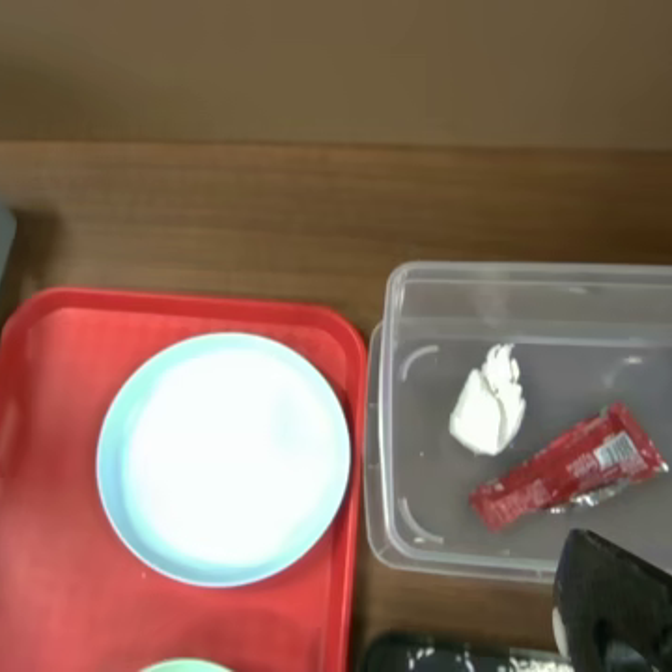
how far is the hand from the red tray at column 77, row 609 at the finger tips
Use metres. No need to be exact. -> 0.39
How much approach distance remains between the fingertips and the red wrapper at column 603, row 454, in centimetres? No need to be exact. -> 27
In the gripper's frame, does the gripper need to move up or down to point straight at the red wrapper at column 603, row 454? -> down
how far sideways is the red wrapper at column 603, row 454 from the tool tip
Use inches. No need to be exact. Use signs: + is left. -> -9
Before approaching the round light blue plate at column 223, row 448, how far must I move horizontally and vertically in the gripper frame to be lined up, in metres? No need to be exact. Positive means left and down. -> 0.03, 0.20
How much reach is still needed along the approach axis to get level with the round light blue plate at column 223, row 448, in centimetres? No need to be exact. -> 31
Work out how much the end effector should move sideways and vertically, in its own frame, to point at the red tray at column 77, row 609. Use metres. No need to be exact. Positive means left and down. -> 0.13, 0.28
